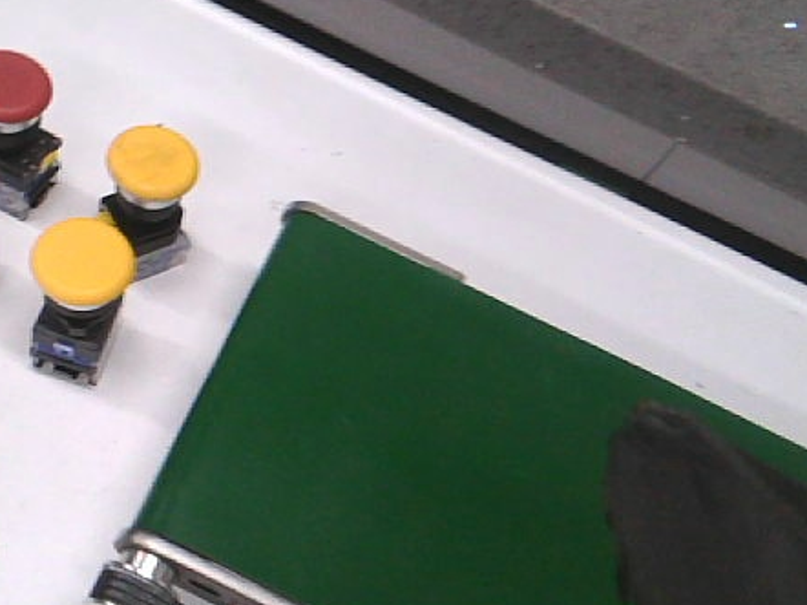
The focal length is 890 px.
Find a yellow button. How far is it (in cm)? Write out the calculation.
Pixel: (84, 262)
Edge pixels: (39, 284), (127, 240)
Size in the image = sqrt((127 - 39)^2 + (284 - 240)^2) = 98 px
Physical size ≈ 3.7 cm
Distance = focal length * physical size / size in the image = 890 * 3.7 / 98 = 33.6 cm
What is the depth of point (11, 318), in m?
0.394
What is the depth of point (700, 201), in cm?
51.7
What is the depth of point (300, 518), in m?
0.309
